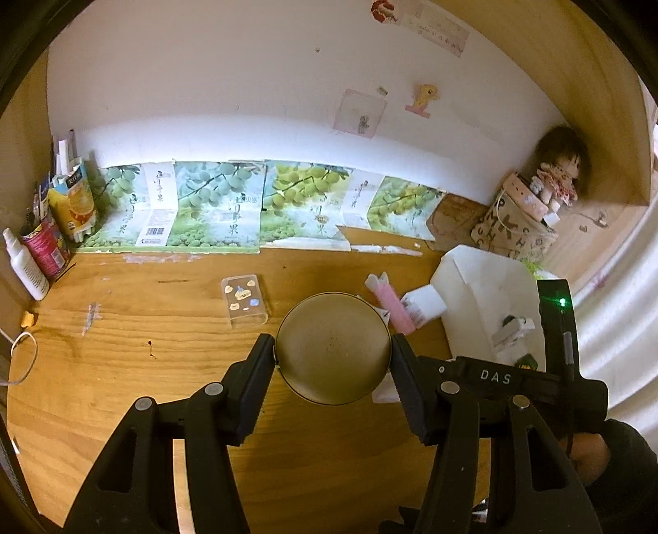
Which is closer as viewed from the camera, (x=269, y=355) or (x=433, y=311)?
(x=269, y=355)

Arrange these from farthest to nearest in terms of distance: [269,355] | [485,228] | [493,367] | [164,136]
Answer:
[485,228]
[164,136]
[493,367]
[269,355]

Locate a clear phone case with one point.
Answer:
[245, 300]

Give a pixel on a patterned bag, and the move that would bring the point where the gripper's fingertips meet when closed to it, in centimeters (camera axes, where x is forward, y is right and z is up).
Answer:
(514, 222), offset (32.0, 41.6, 15.2)

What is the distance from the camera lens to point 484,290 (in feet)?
1.53

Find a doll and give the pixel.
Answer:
[554, 173]

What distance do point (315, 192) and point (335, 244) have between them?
0.339ft

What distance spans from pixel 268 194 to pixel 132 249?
25.2 cm

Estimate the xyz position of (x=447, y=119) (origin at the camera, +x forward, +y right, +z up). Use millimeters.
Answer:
(347, 206, 272)

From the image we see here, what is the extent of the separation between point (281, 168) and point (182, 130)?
177 mm

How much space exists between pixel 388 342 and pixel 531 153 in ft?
2.09

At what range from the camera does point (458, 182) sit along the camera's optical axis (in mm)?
465

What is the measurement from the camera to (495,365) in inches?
5.06

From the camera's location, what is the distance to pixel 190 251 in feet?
1.11

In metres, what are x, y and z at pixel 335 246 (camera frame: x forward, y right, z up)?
(0.423, 0.010, 0.047)

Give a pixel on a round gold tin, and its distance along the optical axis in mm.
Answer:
[332,347], 105 mm

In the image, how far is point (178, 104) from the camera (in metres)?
0.25

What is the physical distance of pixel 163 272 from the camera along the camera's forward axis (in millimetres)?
303

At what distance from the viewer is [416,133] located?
367 millimetres

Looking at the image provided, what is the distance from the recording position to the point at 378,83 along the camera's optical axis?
0.29 m

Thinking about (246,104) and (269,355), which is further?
(246,104)
